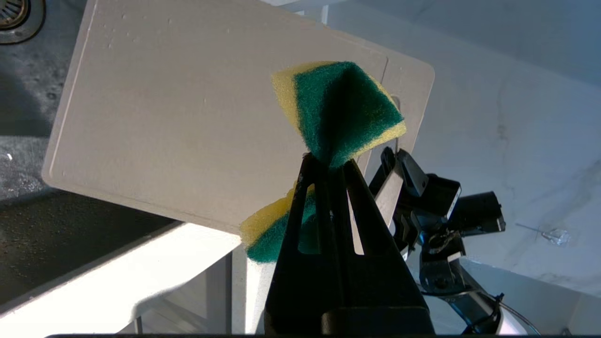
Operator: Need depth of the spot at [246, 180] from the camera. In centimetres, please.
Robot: ~32.5 centimeters.
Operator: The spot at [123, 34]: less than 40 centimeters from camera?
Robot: Yes.
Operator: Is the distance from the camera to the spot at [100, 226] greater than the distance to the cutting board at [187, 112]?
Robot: Yes.
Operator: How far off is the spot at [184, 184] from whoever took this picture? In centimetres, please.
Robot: ~32.3 centimeters.
